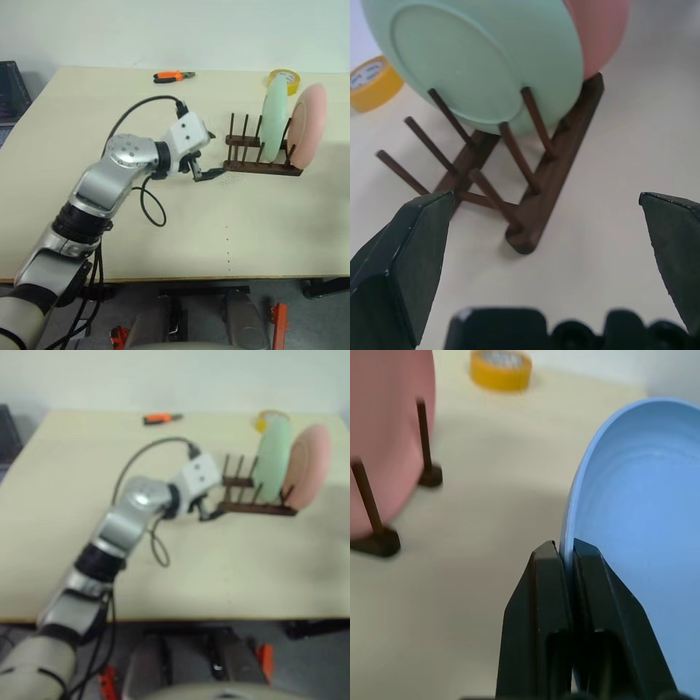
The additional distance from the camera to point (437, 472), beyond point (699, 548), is 16.8 cm.
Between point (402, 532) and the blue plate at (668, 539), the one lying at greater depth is point (402, 532).
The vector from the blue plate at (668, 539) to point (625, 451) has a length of 4.9 cm.
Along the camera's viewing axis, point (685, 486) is 15.8 cm out.
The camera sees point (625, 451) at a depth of 14.1 cm.
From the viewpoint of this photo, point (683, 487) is 15.7 cm away.
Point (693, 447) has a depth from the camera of 16.5 cm.
